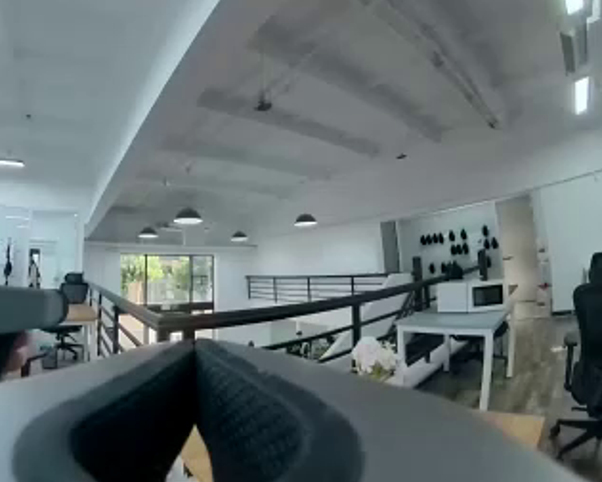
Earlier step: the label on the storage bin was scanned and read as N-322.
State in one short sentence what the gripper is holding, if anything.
The gripper doesn't appear to be holding anything.
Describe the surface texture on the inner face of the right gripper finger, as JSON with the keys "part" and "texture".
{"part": "right gripper finger", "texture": "dark, with a fine raised grid-like pattern"}
Compute the norm of the vector from the spot near (379,360) to pixel (228,131). Round it. Write numbers in words.
four hundred sixty-four centimetres
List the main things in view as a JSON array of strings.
["gripper fingers", "dark railing", "microwave", "table with white legs", "black office chairs", "dome-shaped hanging lamps", "large window", "dark objects mounted on the wall", "white ruffled object", "wood-look floor"]
Where along the depth axis is the spot near (379,360), counting from the camera? Round it. Write numbers in words.
seventy-five centimetres
How far away does pixel (365,207) sit from the point where this was shot? Round it. Write numbers in words.
seven hundred sixteen centimetres
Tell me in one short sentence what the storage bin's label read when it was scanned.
The storage bin's label read N-322.
